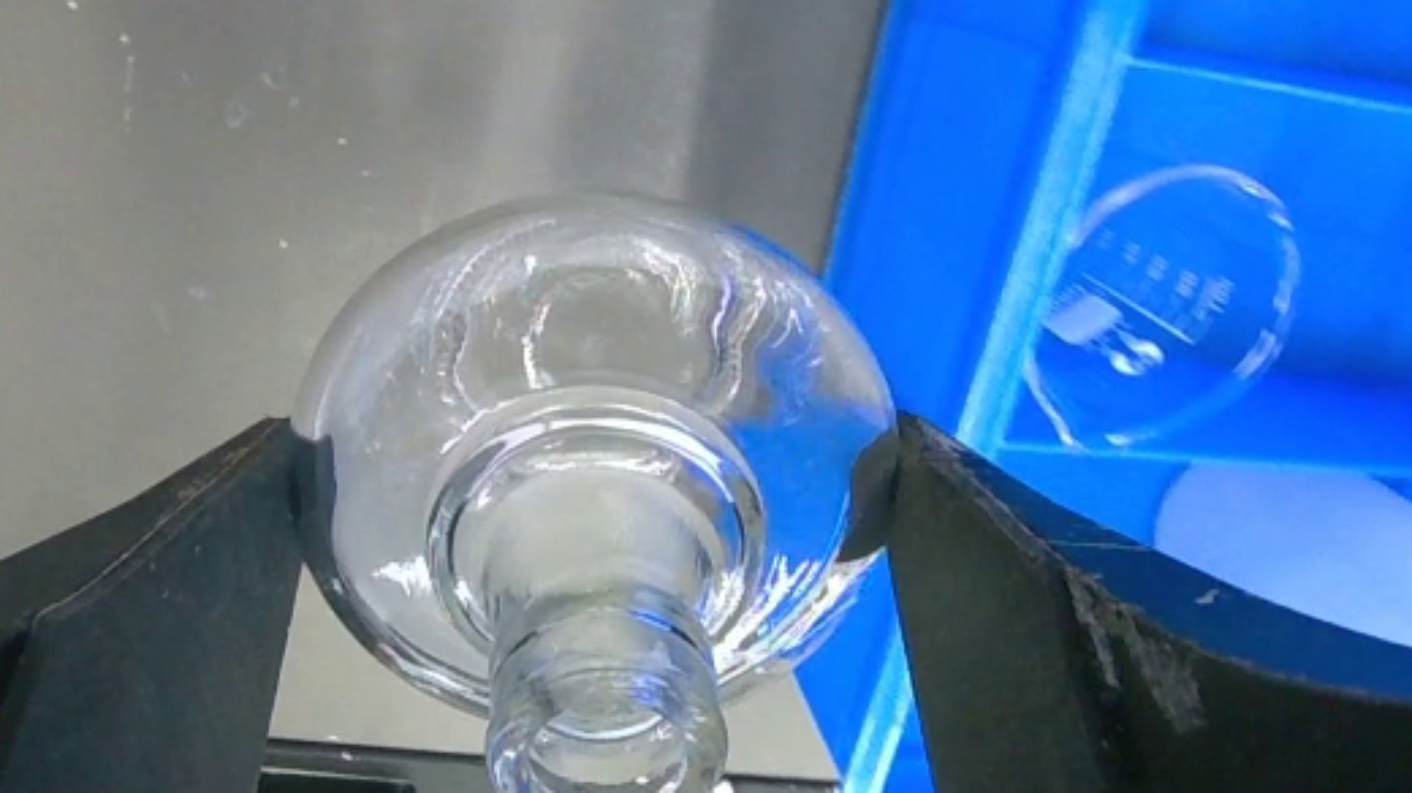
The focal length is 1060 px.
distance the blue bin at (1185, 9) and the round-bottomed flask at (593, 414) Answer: 21.5 cm.
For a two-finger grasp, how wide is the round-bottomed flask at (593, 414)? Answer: 7.2 cm.
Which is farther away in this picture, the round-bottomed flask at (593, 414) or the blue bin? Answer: The blue bin.
